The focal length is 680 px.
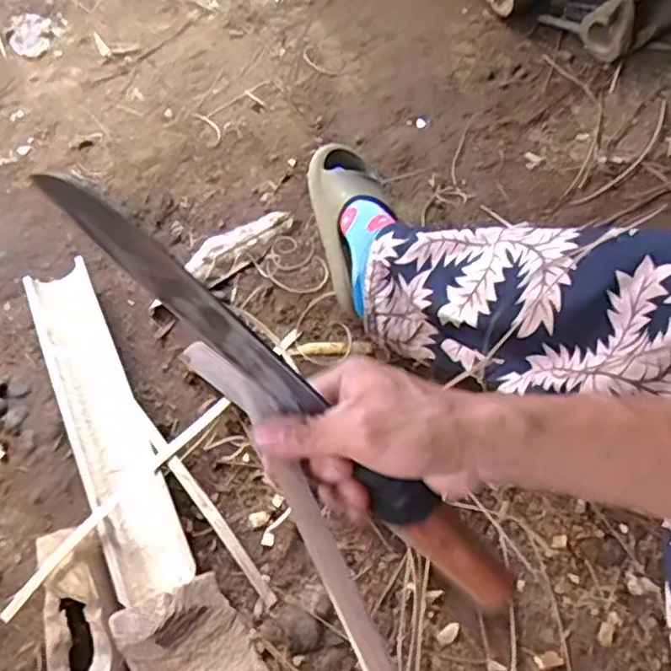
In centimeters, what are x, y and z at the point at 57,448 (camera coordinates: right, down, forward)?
(-31.5, 12.8, 76.6)

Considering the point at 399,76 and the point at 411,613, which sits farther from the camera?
the point at 399,76

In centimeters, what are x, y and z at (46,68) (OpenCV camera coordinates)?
(-46.8, -43.3, 109.6)

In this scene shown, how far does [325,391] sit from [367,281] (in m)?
0.43

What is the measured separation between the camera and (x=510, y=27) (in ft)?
3.60

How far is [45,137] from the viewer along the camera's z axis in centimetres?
102.2

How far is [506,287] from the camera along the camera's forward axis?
657mm

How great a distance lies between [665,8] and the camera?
1.11m

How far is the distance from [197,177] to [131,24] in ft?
1.22

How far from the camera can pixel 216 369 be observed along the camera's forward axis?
2.619 ft

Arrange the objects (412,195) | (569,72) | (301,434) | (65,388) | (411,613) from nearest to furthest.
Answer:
(301,434), (411,613), (65,388), (412,195), (569,72)

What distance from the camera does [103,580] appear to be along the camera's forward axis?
659mm

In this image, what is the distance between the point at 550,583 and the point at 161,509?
1.319ft

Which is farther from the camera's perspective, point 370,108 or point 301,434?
point 370,108

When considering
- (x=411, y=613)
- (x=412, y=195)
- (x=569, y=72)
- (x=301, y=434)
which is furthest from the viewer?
(x=569, y=72)

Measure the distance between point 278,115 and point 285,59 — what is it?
119 mm

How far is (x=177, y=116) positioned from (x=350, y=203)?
0.37m

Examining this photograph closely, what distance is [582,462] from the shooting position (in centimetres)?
34.3

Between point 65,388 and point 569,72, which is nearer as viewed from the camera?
point 65,388

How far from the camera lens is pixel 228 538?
2.260 feet

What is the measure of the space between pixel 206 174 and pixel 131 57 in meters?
0.29

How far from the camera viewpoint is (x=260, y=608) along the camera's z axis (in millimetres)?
669

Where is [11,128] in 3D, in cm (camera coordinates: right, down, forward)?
(-49.4, -31.6, 103.1)
